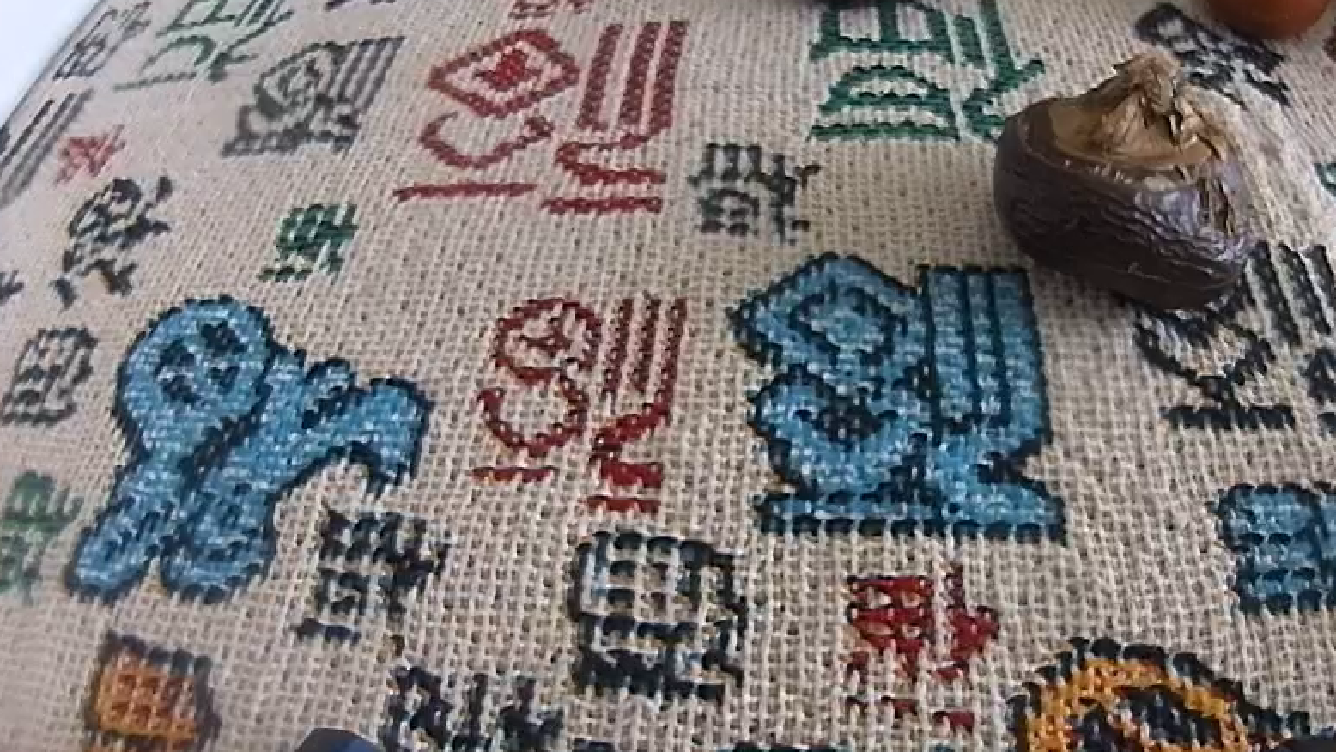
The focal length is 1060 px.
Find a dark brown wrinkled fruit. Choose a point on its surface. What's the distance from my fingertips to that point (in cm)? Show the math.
Where the fingertips would meet: pixel (809, 725), depth ≈ 13.1 cm
Dark brown wrinkled fruit: pixel (1117, 182), depth ≈ 13.9 cm
Forward = object depth − fingertip depth = 13.9 − 13.1 = 0.8 cm
Right of the fingertips ≈ 4.2 cm
Down from the fingertips ≈ -7.1 cm
Straight-line distance = √(forward² + right² + down²) = √(0.8² + 4.2² + (-7.1)²) = 8.3 cm
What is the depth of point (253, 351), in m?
0.152
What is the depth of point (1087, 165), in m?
0.140
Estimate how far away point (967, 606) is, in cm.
12.6
